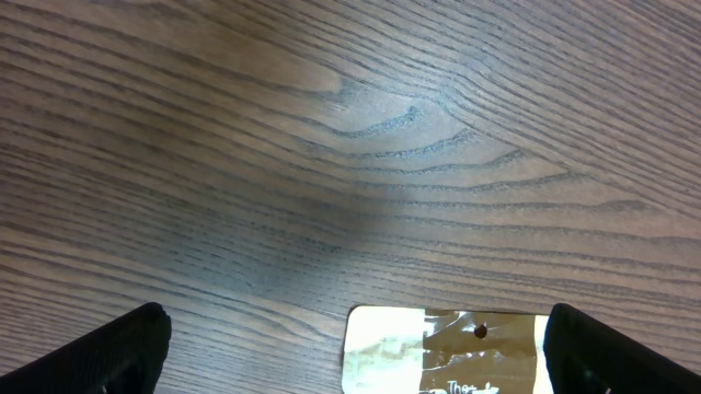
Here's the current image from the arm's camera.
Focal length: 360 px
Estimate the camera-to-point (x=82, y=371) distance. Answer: ~65 mm.
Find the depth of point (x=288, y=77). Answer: ~166 mm.
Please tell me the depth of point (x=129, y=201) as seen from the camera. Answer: ~173 mm.
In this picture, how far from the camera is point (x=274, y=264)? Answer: ~189 mm.
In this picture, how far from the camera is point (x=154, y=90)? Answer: ~161 mm.
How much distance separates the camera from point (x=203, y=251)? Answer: ~183 mm.
